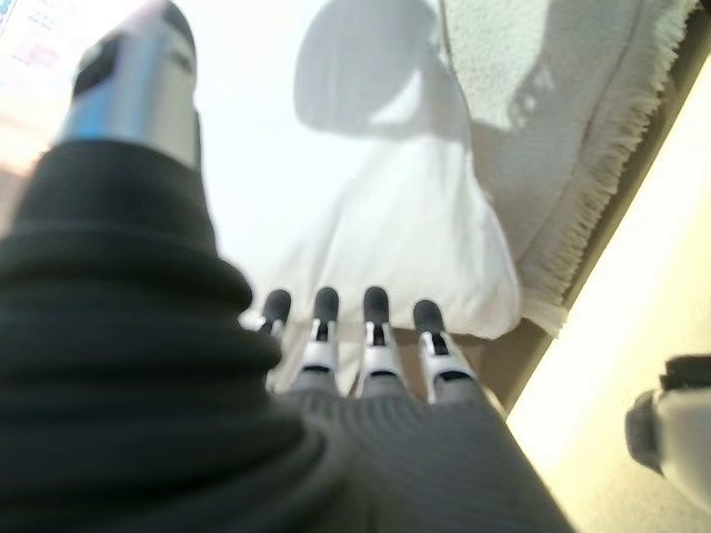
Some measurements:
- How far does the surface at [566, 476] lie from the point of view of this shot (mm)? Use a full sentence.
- The z-distance from the camera to the surface at [566, 476] is 438 mm.
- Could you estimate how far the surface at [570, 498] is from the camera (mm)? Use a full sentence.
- The range from the camera to the surface at [570, 498] is 432 mm.
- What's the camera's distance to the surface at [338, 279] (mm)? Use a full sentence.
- The depth of the surface at [338, 279] is 311 mm.
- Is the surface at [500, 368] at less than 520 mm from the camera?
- yes
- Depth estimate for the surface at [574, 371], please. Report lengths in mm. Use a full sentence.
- The estimated depth of the surface at [574, 371] from the camera is 451 mm.
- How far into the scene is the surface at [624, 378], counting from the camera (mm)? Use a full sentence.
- In this image, the depth of the surface at [624, 378] is roughly 428 mm.
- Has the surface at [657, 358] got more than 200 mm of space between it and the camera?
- yes
